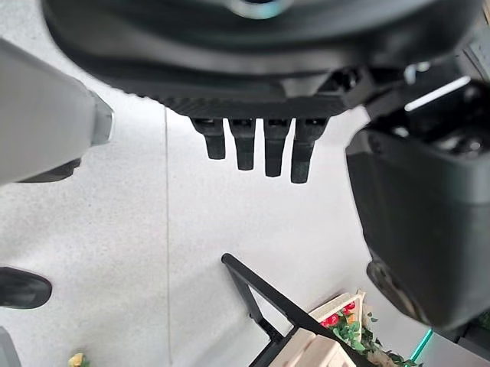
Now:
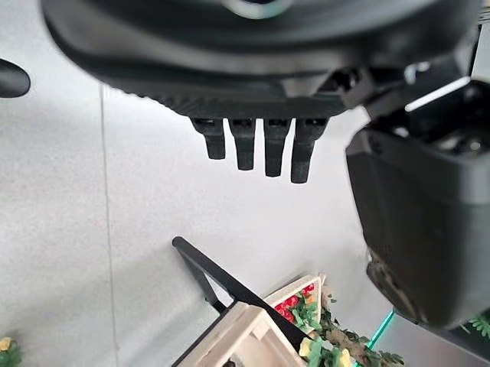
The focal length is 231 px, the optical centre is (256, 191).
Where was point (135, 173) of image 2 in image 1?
[192, 193]
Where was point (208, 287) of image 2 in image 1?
[254, 304]
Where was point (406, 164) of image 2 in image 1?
on the gripper
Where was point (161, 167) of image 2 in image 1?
[214, 187]
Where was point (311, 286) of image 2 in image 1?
[352, 304]
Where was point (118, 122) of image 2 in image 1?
[179, 147]
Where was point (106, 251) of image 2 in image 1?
[165, 269]
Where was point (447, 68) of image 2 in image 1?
on the gripper
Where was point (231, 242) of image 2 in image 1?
[275, 258]
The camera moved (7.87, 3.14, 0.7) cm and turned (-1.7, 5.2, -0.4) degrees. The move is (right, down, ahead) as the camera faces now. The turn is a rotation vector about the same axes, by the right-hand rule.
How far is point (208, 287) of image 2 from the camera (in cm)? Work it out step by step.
In image 1: (254, 304)
Lens distortion: small
Without the rotation = (254, 304) rotated by (1.7, -5.2, 0.4) degrees = (232, 296)
Parallax in x = 232 - 208 = 24 px
Pixels from centre = 232 - 256 = -24 px
Depth = (focal length × move right - pixels from centre × move ahead) / parallax = (231 × 7.87 - (-24) × 0.7) / 24 = (1817.97 - (-16.8)) / 24 = 1834.77 / 24 = 76.4 cm
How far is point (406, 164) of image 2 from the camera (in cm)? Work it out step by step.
In image 1: it moves with the camera, so can't triangulate
Depth by eye ≈ 6.4 cm
